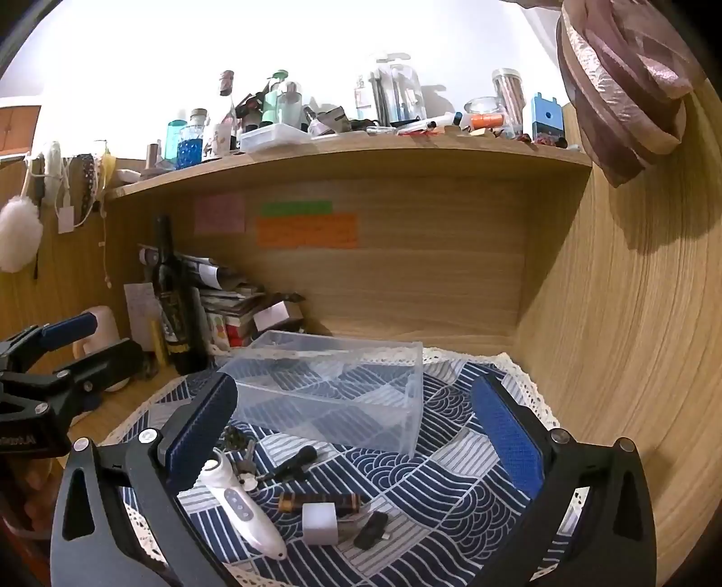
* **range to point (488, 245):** 45.3 cm.
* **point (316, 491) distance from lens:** 23.5 cm.
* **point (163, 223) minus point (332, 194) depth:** -10.2 cm.
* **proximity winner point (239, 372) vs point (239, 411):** Point (239, 411).
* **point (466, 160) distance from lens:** 29.0 cm.
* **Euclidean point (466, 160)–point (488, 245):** 20.7 cm.
